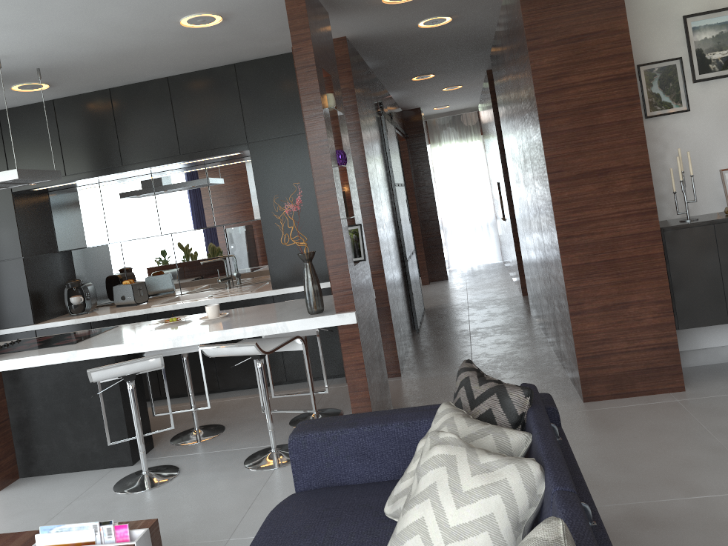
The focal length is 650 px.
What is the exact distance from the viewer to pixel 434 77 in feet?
23.0

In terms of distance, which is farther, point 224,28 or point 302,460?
point 224,28

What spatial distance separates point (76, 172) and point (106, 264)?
108cm

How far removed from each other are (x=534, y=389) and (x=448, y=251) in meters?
8.63

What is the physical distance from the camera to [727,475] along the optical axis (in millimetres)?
2716

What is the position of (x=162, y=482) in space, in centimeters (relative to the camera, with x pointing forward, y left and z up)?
(365, 108, -112)

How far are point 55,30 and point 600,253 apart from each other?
10.9 ft

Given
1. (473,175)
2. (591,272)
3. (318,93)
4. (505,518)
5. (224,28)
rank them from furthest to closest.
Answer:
(473,175) > (224,28) > (591,272) > (318,93) > (505,518)

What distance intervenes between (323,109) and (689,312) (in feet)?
7.60

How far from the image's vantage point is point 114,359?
3.95m

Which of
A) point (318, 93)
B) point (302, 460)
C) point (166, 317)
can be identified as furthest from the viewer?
point (166, 317)

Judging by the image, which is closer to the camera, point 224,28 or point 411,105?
point 224,28

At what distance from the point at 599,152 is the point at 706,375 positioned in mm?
1473

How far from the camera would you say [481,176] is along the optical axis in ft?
34.8

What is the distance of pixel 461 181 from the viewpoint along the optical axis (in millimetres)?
10635

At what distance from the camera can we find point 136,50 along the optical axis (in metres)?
4.20

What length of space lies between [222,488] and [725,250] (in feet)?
9.76

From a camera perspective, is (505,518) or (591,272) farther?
(591,272)

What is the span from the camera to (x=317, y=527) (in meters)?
2.17

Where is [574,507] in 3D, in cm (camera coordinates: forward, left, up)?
(146, -45, -50)

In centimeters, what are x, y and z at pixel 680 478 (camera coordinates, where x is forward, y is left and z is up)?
(276, -129, -84)

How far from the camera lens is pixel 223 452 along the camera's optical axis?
3985 mm

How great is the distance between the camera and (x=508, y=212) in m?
7.39
